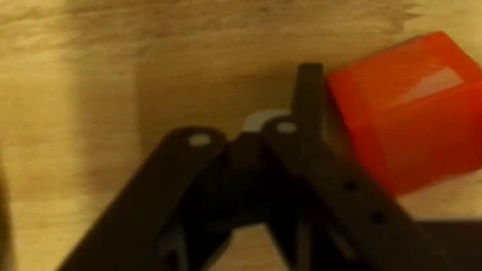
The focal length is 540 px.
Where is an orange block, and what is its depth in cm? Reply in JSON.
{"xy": [415, 96], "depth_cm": 13.9}
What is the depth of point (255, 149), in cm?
12.2
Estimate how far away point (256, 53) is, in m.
0.161
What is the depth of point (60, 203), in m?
0.162
